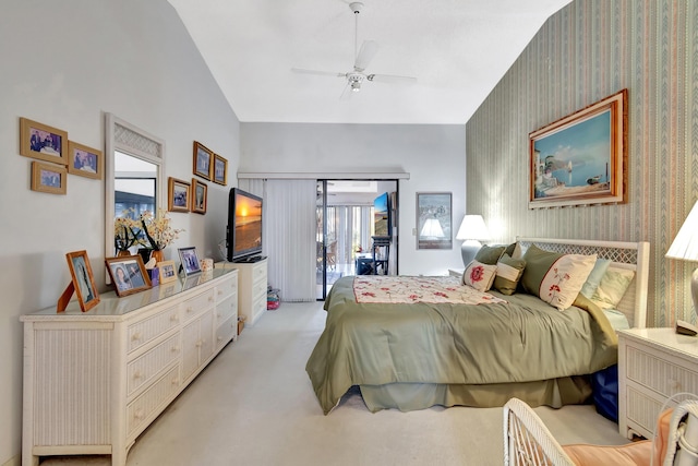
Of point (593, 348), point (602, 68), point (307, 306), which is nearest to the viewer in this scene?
point (593, 348)

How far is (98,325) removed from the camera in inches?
60.2

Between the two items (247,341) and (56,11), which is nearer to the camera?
(56,11)

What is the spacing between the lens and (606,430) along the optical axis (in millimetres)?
1855

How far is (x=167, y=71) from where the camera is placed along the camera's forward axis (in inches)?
111

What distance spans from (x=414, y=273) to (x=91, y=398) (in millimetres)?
4040

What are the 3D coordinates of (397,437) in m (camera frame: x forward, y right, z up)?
(1.80, 0.28, -1.17)

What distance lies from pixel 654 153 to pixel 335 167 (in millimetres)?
3527

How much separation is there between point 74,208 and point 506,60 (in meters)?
4.23

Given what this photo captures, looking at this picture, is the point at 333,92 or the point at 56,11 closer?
the point at 56,11

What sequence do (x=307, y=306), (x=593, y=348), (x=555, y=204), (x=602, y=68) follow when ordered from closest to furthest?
(x=593, y=348)
(x=602, y=68)
(x=555, y=204)
(x=307, y=306)

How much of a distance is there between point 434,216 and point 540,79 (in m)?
2.19

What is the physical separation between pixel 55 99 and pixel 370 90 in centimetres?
325

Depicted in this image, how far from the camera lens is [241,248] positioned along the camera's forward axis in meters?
3.70

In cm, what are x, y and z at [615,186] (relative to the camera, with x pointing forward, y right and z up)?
(233, 199, 35)

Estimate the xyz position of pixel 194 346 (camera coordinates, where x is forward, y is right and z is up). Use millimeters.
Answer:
(2314, -1144, -841)

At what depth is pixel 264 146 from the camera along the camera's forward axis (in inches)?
189

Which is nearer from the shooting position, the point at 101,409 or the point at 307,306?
the point at 101,409

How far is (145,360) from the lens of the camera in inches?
68.2

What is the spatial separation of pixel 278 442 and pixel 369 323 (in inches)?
32.7

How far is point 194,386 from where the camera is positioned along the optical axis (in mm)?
2336

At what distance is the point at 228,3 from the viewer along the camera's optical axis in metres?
2.84

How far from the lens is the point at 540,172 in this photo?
316 cm
